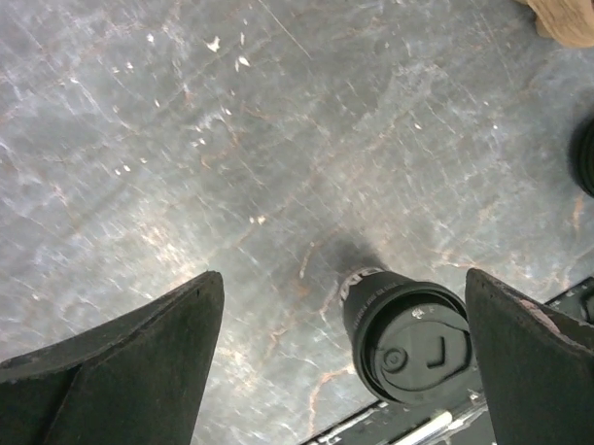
Judging by eye, the spot at column 312, row 160 is 364 millimeters from the camera.
Seen from the camera, the spot at column 134, row 187 lies at a depth of 348 millimeters.
Of the two, the spot at column 220, row 45 and the spot at column 458, row 438, the farther is the spot at column 458, row 438.
The spot at column 36, row 258 lies at a distance from the spot at column 134, row 187 of about 91 millimeters.
Looking through the camera, the spot at column 580, row 153 is about 372 millimeters away.
